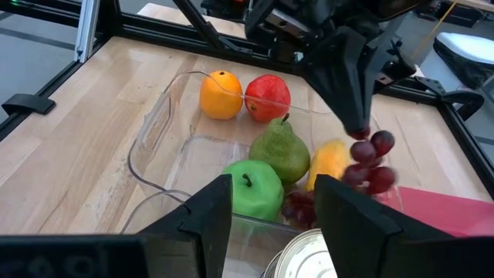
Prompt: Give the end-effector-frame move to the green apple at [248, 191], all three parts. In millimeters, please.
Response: left 11 mm, down 80 mm, forward 118 mm

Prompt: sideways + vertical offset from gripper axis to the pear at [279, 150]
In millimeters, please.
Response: right 26 mm, down 62 mm

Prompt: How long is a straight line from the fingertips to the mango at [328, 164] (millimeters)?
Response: 223 mm

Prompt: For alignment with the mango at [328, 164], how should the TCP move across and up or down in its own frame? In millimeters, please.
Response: right 88 mm, down 83 mm

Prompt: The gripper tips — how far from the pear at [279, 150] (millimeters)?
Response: 193 mm

